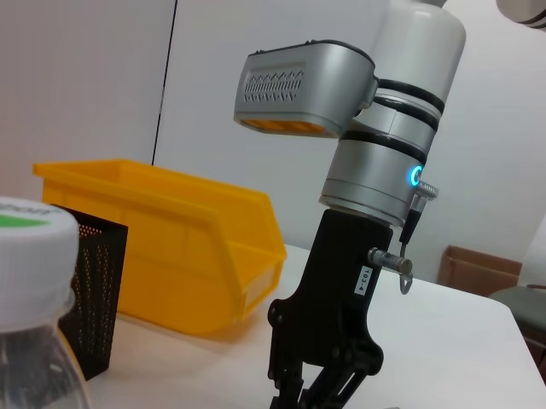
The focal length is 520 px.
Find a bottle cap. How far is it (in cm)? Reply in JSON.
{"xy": [26, 247], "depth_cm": 9.8}
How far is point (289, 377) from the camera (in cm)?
31.9
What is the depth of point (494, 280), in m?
2.406
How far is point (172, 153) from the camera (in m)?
0.896
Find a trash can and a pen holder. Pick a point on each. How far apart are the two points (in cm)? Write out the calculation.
Trash can: pixel (171, 247), depth ≈ 45.0 cm
Pen holder: pixel (98, 285), depth ≈ 35.2 cm
Difference across the image ≈ 3.6 cm
Depth difference = 45.0 − 35.2 = 9.8 cm
Total distance = √(difference across the image² + depth difference²) = √(3.6² + 9.8²) = 10.4 cm
